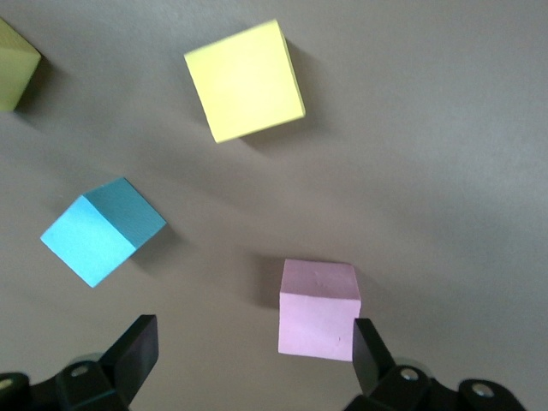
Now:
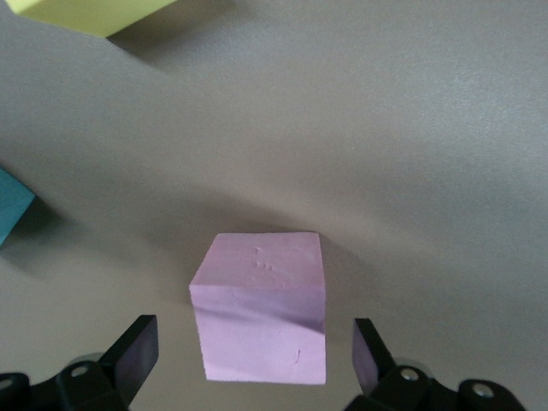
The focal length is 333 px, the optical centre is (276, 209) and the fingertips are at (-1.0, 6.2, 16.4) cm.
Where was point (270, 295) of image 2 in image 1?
[326, 303]
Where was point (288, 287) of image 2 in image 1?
[338, 298]
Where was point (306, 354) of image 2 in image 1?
[343, 341]
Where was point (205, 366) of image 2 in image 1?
[279, 343]
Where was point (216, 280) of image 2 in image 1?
[295, 291]
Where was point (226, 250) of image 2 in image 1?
[295, 272]
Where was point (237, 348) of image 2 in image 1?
[301, 333]
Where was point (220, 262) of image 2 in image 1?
[294, 280]
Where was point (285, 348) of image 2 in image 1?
[331, 335]
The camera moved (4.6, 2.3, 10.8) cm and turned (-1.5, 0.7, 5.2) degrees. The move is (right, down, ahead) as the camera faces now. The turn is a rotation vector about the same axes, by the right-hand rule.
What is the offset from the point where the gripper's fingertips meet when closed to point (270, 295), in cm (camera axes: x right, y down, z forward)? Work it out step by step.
Same point in image 1: (326, 303)
Lens distortion: small
With the camera's turn undone = (326, 303) rotated by (1.5, -0.7, -5.2) degrees = (329, 289)
Parallax in x = 329 - 270 = 59 px
Pixels from centre = 329 - 276 = 53 px
Depth = (focal length * move right - pixels from centre * move ahead) / parallax = (333 * 4.6 - 53 * 10.8) / 59 = (1531.8 - 572.4) / 59 = 959.4 / 59 = 16.3 cm
Right of the camera = (x - centre x) * depth / focal length = (270 - 276) * 16.3 / 333 = -0.3 cm
Down from the camera = (y - centre y) * depth / focal length = (295 - 209) * 16.3 / 333 = 4.2 cm
From the fingertips = (right, down, depth) - fingertips = (-0.3, 4.2, 16.3) - (-1.0, 6.2, 16.4) = (0.7, -2.0, -0.1) cm
Would closing now pinch that exact spot? no
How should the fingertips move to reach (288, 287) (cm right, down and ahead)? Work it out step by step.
Same point in image 1: (338, 298)
Lens distortion: small
With the camera's turn undone = (338, 298) rotated by (1.5, -0.7, -5.2) degrees = (341, 283)
Parallax in x = 341 - 288 = 53 px
Pixels from centre = 341 - 276 = 65 px
Depth = (focal length * move right - pixels from centre * move ahead) / parallax = (333 * 4.6 - 65 * 10.8) / 53 = (1531.8 - 702) / 53 = 829.8 / 53 = 15.7 cm
Right of the camera = (x - centre x) * depth / focal length = (288 - 276) * 15.7 / 333 = 0.6 cm
Down from the camera = (y - centre y) * depth / focal length = (287 - 209) * 15.7 / 333 = 3.7 cm
From the fingertips = (right, down, depth) - fingertips = (0.6, 3.7, 15.7) - (-1.0, 6.2, 16.4) = (1.6, -2.5, -0.7) cm
Would closing now pinch that exact spot? no
